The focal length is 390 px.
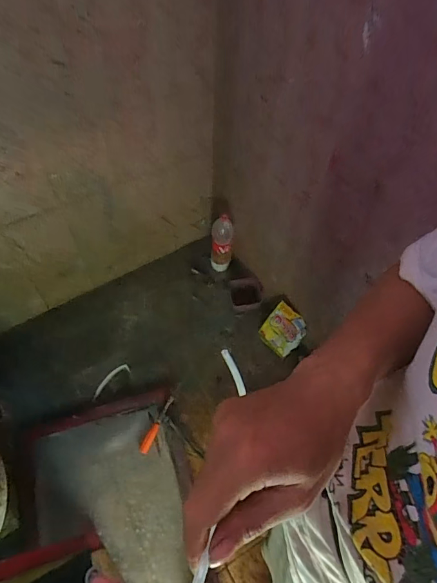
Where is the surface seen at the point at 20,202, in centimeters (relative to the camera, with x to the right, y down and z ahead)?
(-59.2, -26.5, 116.2)

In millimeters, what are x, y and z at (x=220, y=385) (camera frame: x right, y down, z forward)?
(6, 349, 1449)

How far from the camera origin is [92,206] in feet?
4.320

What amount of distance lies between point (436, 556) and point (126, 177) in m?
1.227

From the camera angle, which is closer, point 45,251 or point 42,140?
point 42,140

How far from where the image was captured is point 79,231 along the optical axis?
1.393m

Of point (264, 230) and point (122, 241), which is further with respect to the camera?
point (122, 241)

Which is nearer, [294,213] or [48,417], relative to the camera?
[294,213]

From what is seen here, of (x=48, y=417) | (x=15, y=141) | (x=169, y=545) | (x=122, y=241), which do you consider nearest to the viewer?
(x=15, y=141)

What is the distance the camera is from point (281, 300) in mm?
1429

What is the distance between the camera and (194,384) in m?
1.440

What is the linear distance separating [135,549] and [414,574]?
42.85 inches

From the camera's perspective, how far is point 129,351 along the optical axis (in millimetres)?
1490

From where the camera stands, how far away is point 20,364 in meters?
1.409

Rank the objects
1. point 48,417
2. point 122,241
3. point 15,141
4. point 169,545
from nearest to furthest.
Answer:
1. point 15,141
2. point 169,545
3. point 48,417
4. point 122,241

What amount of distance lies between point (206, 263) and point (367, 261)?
0.872 meters

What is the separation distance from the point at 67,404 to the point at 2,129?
0.906 m

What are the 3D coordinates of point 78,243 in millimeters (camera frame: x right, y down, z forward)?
(-519, -178, 1440)

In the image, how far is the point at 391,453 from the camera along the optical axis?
34.1cm

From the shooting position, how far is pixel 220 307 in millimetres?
1613

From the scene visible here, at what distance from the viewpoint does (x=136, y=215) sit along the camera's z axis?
146.4 cm

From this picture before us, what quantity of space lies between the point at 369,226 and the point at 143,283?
101.0cm

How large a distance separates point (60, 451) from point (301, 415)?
4.010 ft
